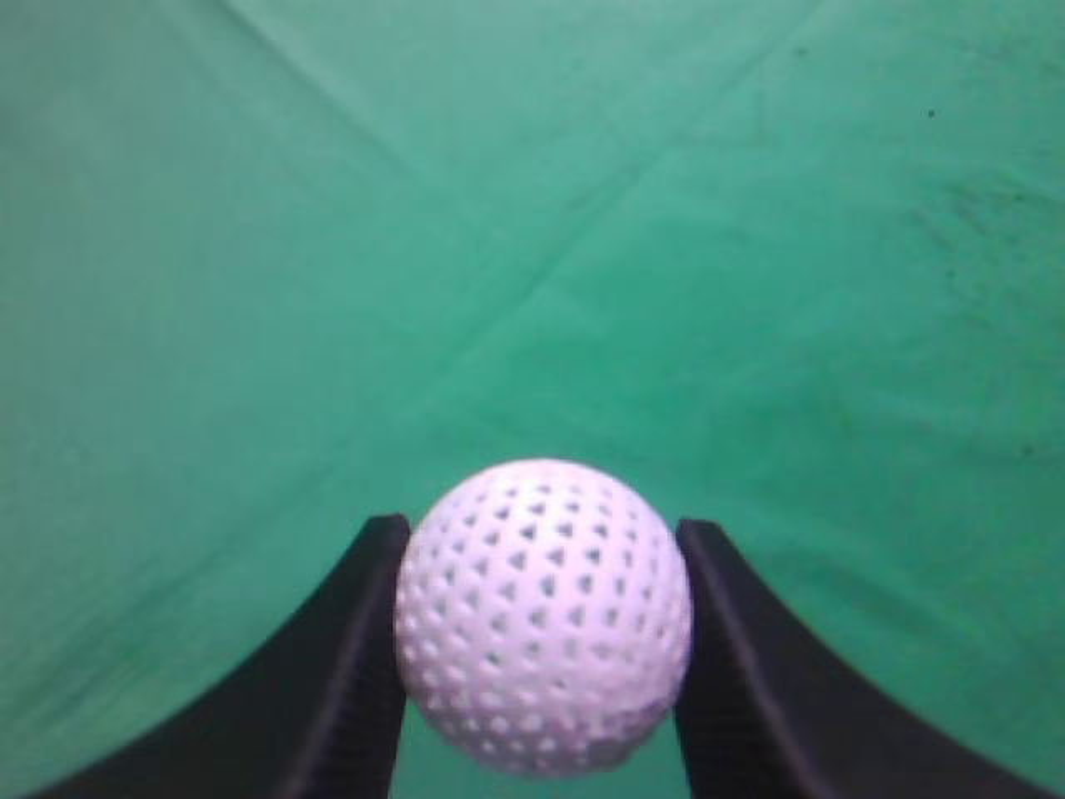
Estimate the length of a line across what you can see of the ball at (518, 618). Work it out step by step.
Actual span ~ 3.5 cm
Edges: (395, 618), (691, 618)
Span in pixels = 691 - 395 = 296 px
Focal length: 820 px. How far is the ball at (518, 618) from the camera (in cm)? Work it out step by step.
Depth = focal length * actual span / span in pixels = 820 * 3.5 / 296 = 9.7 cm
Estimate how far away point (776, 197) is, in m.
0.296
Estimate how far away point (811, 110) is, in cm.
30.5
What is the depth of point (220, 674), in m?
0.252
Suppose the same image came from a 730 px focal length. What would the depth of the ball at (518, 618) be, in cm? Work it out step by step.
Depth = focal length * actual span / span in pixels = 730 * 3.5 / 296 = 8.6 cm
